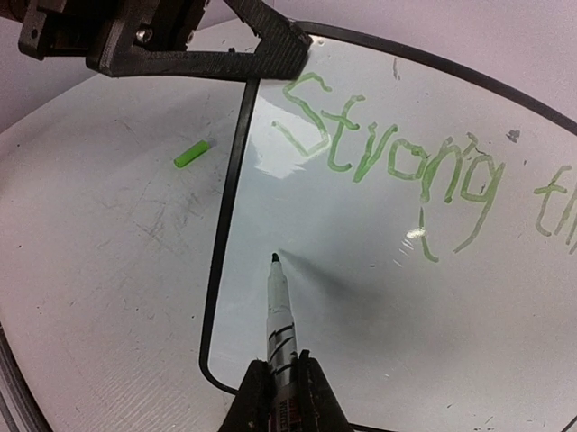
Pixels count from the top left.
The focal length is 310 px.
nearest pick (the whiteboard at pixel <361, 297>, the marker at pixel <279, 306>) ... The marker
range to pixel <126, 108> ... 386 mm
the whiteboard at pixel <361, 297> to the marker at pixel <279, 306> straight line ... 53 mm
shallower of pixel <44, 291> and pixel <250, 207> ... Pixel <250, 207>
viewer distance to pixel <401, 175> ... 124 mm
